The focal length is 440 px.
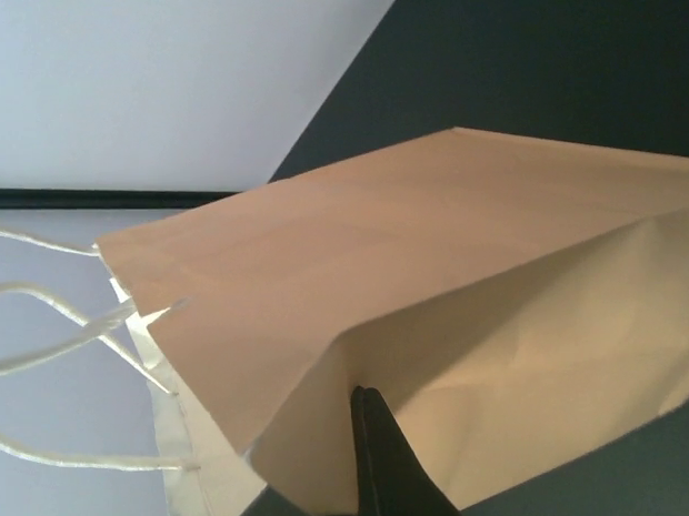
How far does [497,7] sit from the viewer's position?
0.404m

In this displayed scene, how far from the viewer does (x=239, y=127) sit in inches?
28.76

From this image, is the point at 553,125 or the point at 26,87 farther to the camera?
the point at 26,87

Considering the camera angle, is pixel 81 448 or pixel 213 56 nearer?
pixel 213 56

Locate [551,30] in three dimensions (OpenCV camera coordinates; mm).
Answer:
(173, -190, 360)

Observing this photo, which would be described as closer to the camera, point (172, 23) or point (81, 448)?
point (172, 23)

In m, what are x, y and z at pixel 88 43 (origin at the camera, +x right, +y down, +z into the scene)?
(-0.312, -0.261, 0.519)

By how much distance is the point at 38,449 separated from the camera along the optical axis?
66.8cm

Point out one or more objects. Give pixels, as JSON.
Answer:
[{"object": "bag", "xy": [432, 266]}]

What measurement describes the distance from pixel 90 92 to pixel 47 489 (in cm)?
60.3

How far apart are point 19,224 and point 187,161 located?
0.317 metres

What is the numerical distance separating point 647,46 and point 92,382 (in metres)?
0.856

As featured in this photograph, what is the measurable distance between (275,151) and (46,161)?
0.383 m

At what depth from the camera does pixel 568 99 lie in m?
0.351

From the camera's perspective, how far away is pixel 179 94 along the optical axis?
2.067 feet

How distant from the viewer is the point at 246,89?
64.9cm

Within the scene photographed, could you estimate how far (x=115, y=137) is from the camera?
688 mm

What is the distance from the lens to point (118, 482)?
2.317 feet
